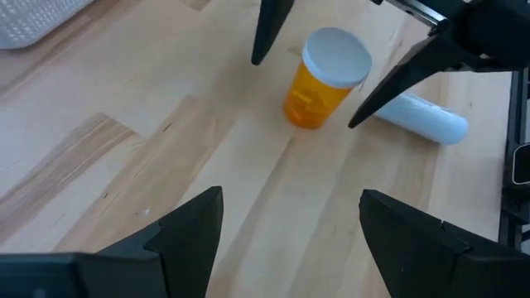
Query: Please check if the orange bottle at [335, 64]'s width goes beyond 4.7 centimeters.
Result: No.
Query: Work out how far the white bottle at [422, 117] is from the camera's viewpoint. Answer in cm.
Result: Approx. 22.1 centimeters.
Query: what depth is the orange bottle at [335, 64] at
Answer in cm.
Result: Approx. 16.2 centimeters.
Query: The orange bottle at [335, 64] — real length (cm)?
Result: Approx. 7.1 centimeters.
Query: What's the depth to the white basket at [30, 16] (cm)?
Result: Approx. 18.4 centimeters.
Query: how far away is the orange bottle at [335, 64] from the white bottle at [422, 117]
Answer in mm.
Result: Approx. 108 millimeters.
